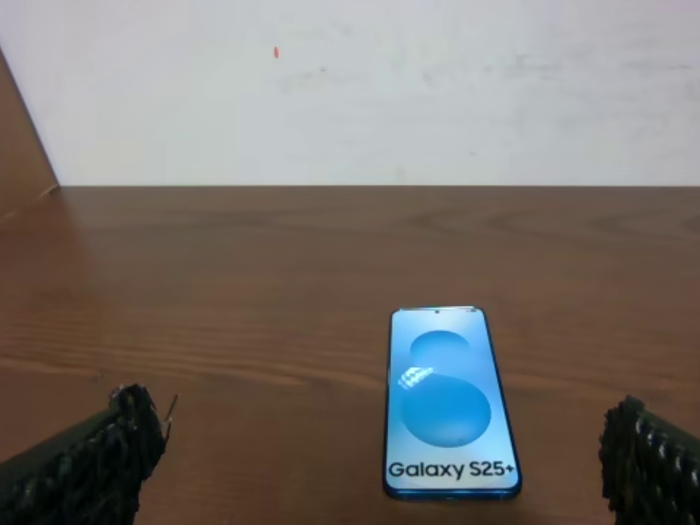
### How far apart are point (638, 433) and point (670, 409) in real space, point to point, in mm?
252 mm

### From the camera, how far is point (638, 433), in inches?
3.2 in

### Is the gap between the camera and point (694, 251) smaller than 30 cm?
no

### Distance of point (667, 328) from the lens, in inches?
13.3 in

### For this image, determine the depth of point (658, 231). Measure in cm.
46.2 cm

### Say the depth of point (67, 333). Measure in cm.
40.3 cm

